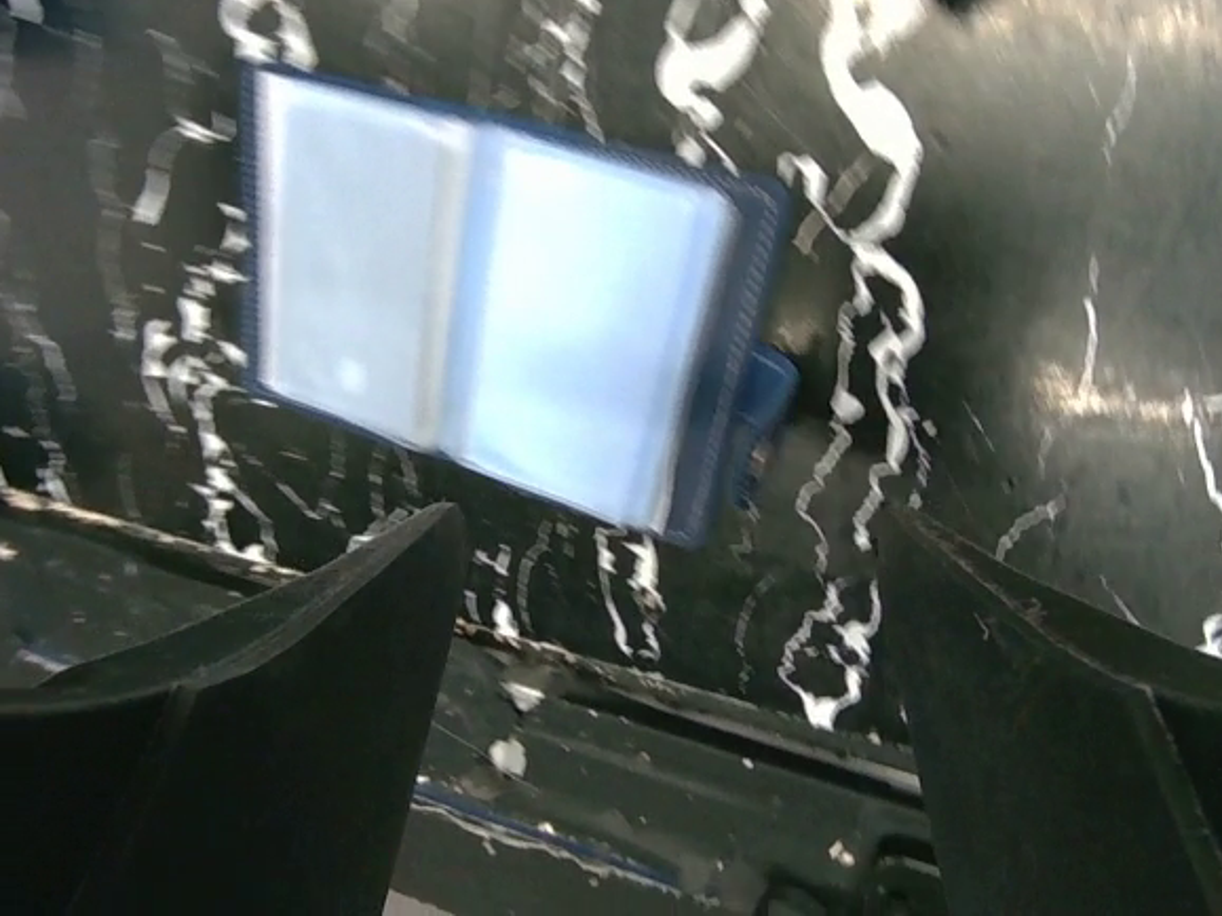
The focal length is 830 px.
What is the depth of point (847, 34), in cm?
19.1
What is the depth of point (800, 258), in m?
0.210
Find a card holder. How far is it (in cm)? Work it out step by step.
Location: (522, 302)
Opposite edges: (462, 465), (543, 126)
Span in the image = sqrt((543 - 462)**2 + (465 - 126)**2) = 349 px
True span ~ 10.0 cm
Depth = focal length * true span / span in the image = 830 * 10.0 / 349 = 23.8 cm
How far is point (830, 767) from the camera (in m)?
0.259
